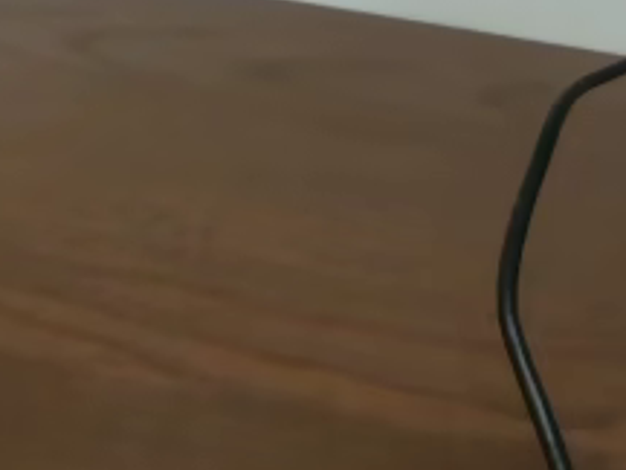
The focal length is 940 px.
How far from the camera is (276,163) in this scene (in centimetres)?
44.9

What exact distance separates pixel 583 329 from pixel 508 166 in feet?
0.387

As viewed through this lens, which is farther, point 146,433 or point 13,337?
point 13,337

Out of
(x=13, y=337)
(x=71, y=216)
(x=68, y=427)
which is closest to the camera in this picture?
(x=68, y=427)

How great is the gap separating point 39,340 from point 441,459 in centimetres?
14.7

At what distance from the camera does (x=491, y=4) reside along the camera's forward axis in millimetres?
589

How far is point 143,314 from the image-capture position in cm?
36.0

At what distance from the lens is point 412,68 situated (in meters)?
0.539

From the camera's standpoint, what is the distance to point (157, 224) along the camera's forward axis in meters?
0.406

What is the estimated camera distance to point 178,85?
505 mm

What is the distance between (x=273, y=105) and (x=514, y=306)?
0.605 ft

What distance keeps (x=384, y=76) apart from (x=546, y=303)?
0.659 ft

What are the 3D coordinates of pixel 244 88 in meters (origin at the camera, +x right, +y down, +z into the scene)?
(-0.035, -0.079, 0.507)

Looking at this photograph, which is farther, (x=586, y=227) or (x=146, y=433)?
(x=586, y=227)

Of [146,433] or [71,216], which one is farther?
[71,216]

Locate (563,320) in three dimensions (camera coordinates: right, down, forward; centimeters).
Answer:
(9.9, 3.3, 36.7)

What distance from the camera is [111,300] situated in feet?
1.197

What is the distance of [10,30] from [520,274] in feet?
1.090

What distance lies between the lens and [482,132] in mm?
483

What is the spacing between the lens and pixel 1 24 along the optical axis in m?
0.551

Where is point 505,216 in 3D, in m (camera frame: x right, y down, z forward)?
(0.088, -0.009, 0.423)

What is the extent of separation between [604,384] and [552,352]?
2.3 centimetres

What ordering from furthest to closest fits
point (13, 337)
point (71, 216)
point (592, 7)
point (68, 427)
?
point (592, 7)
point (71, 216)
point (13, 337)
point (68, 427)
